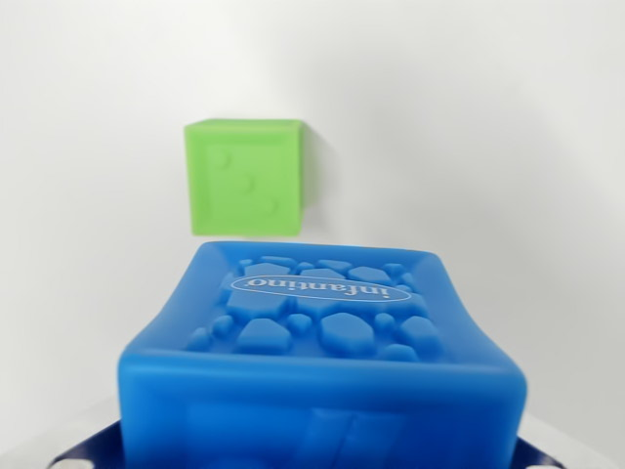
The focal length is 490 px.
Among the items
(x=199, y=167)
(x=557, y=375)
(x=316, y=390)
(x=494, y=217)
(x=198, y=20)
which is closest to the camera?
(x=316, y=390)

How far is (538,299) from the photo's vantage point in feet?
1.02

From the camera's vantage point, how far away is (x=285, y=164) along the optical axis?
238mm

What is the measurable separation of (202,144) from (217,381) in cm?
18.1

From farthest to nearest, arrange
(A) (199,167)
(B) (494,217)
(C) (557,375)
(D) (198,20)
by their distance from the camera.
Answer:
(C) (557,375) → (B) (494,217) → (D) (198,20) → (A) (199,167)

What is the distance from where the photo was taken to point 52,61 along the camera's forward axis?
27.2cm

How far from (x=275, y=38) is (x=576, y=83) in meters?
0.17

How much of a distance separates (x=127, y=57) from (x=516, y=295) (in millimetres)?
267

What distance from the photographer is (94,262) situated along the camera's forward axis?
0.992 ft

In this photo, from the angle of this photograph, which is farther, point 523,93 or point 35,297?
point 35,297

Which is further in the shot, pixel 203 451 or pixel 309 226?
pixel 309 226

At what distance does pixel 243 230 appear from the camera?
246mm

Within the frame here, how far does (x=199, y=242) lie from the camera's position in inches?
11.79

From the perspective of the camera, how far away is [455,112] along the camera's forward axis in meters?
0.28

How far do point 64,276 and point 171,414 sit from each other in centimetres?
26.9

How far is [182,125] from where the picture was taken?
281mm

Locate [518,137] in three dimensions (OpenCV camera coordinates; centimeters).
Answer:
(11.3, -5.6, 28.3)

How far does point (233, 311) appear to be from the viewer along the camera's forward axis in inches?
3.22

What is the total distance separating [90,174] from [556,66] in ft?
0.88

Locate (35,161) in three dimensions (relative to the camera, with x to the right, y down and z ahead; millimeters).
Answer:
(-163, -43, 286)

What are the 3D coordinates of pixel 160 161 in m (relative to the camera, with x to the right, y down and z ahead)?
(-0.092, -0.043, 0.286)

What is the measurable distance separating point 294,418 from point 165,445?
20 mm
